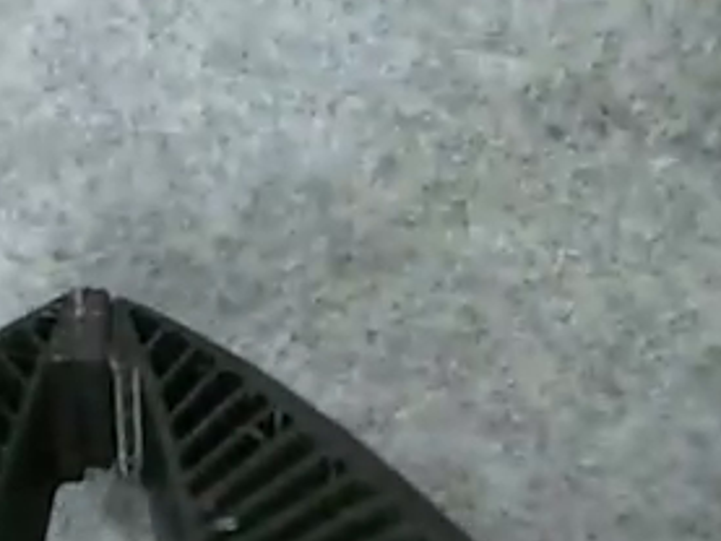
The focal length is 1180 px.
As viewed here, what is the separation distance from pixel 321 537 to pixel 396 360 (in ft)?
0.12

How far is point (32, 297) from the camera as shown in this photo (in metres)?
0.12

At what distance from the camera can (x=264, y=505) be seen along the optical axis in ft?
0.31

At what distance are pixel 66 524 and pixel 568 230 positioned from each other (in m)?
0.06

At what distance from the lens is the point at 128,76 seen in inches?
4.69

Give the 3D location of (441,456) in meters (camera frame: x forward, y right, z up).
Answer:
(0.131, 0.008, -0.019)

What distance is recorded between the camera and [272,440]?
101 mm

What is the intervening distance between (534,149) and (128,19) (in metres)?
0.04

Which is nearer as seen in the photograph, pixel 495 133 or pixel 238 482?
pixel 238 482

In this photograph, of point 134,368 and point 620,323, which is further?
point 620,323

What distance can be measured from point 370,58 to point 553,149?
0.02 m

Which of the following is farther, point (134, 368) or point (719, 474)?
point (719, 474)

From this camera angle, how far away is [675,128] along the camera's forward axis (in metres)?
0.13

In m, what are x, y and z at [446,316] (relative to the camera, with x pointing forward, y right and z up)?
(0.129, 0.009, -0.005)

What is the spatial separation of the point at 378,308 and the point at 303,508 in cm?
3.6

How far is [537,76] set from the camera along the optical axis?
126 mm

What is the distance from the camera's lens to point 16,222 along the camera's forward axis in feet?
0.39

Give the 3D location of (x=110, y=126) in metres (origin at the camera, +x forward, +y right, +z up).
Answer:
(0.119, -0.025, 0.015)

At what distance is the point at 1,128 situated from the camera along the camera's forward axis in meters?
0.12

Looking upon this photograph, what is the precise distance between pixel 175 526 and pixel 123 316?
28 mm

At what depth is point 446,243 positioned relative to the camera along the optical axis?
12.7 centimetres
